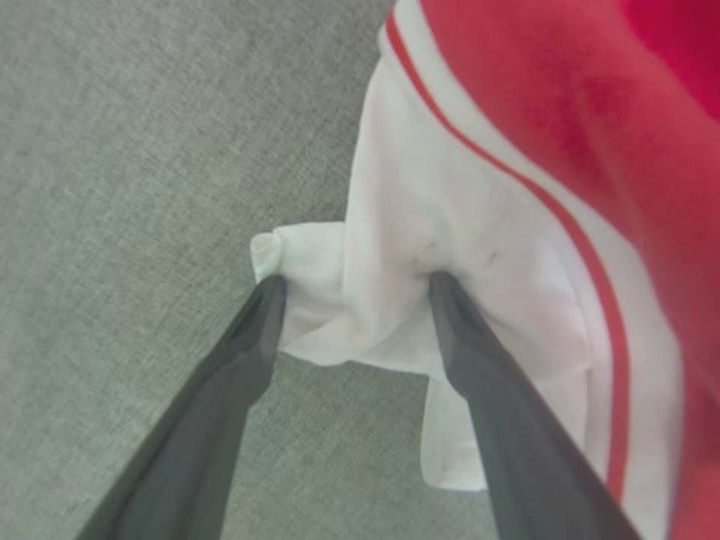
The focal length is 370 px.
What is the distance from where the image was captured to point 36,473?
10.4cm

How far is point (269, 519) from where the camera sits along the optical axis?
10.4 cm

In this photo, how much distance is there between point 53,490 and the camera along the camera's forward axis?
105mm

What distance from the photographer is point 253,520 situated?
0.104m

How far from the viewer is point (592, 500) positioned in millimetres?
49

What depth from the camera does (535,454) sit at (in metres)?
0.058
